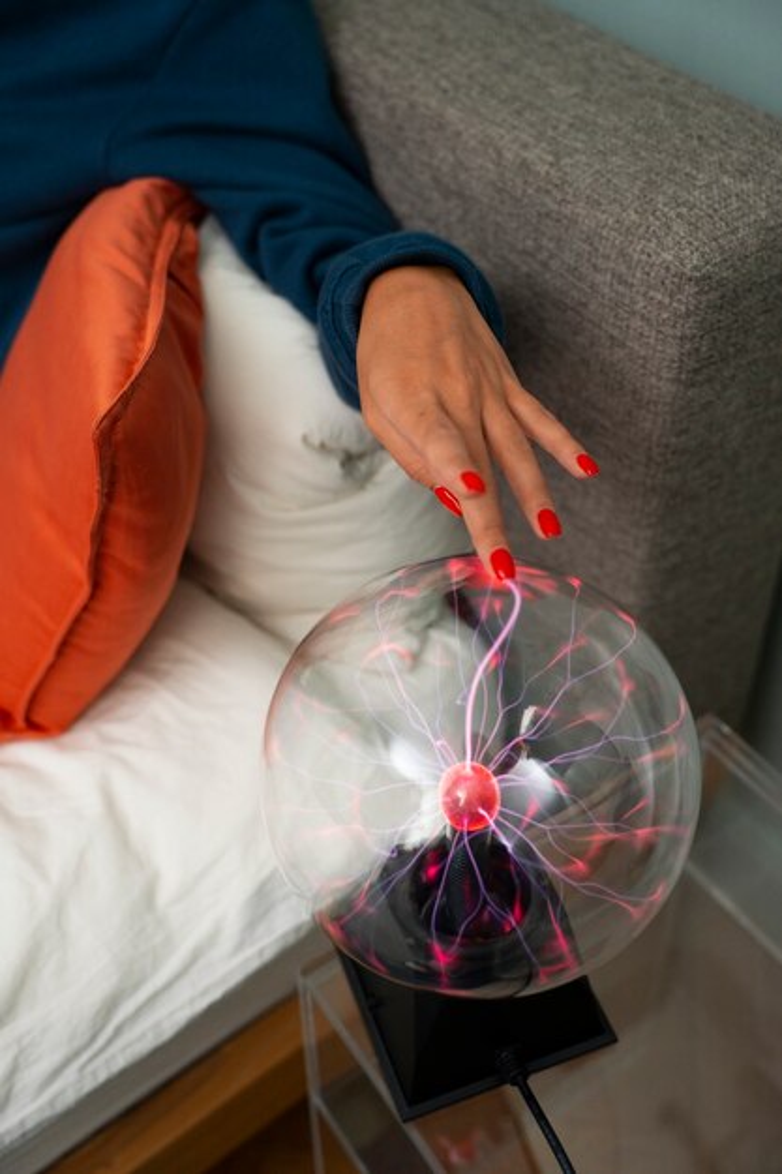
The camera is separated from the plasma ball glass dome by 81.7 centimetres.
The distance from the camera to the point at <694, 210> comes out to 97.2 centimetres.
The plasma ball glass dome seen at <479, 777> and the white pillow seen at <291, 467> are 31.5 centimetres apart.
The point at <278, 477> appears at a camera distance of 108.1 centimetres.
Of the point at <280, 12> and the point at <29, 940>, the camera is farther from the point at <280, 12>.
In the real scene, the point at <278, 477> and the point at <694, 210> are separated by 28.5 centimetres, point to point.
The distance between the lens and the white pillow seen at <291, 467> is 107.4 centimetres.
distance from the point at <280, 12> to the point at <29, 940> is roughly 58.6 centimetres
